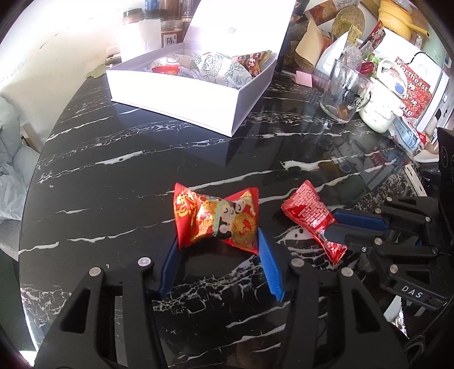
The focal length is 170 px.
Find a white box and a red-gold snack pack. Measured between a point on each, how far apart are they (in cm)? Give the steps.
White box: at (224, 108), depth: about 17.2 cm
Red-gold snack pack: at (229, 219), depth: about 10.6 cm
Offset across the image: about 10.1 cm
Depth offset = 17.2 - 10.6 = 6.6 cm
Distance = sqrt(offset across the image^2 + depth offset^2) = sqrt(10.1^2 + 6.6^2) = 12.1 cm
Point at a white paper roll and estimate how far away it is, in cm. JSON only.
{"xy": [136, 45], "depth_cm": 22.8}
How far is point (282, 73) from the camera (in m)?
0.383
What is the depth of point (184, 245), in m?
0.103
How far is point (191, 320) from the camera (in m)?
0.091
